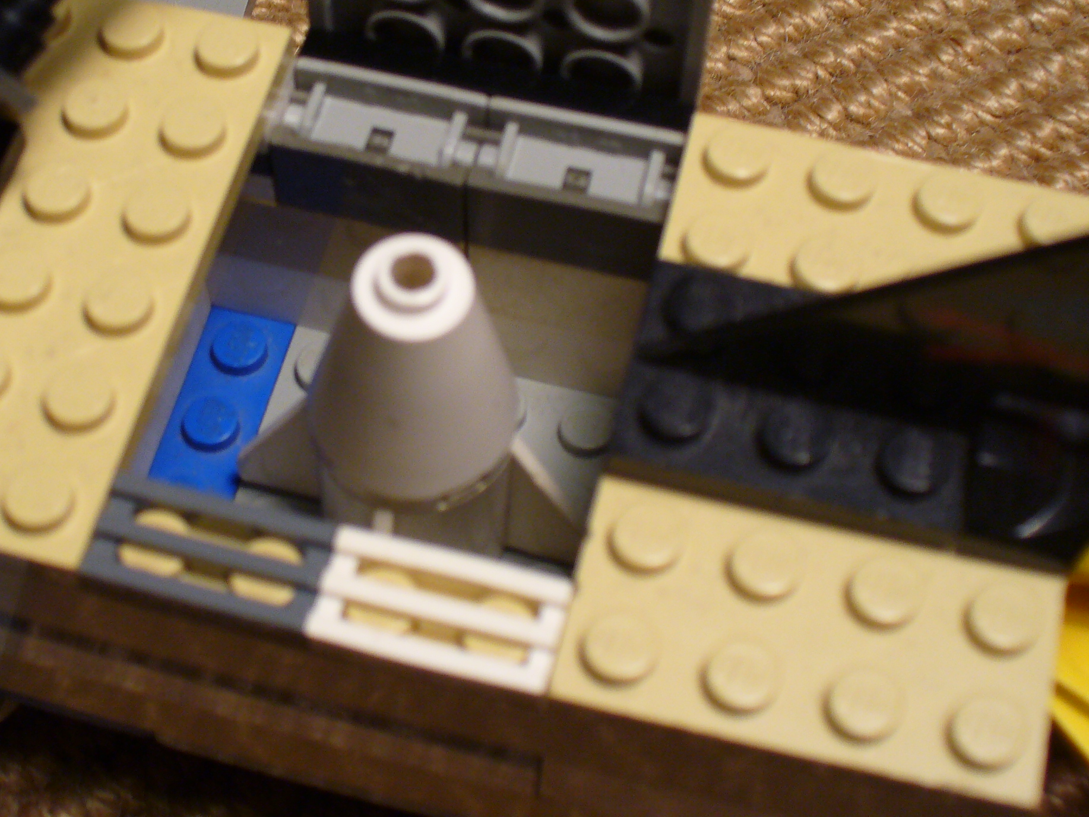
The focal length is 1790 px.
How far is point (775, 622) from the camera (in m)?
0.114
